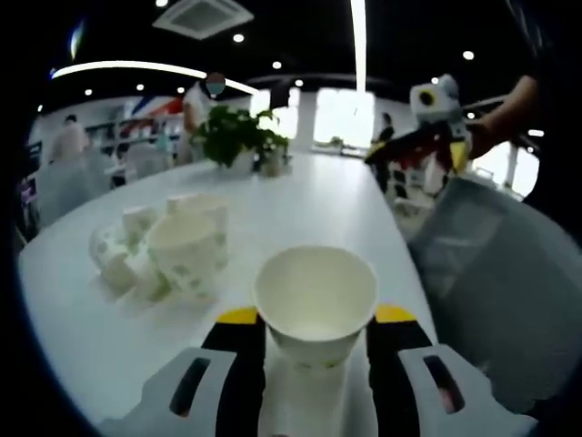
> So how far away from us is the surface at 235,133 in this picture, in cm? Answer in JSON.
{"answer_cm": 60.3}
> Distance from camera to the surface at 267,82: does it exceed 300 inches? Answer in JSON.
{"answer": false}
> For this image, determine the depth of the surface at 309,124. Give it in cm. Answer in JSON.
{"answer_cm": 473.4}
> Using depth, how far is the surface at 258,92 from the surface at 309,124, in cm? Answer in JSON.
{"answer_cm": 186.7}
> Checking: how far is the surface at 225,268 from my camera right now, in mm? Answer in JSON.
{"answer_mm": 237}
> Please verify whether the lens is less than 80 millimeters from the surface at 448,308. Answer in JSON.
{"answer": false}
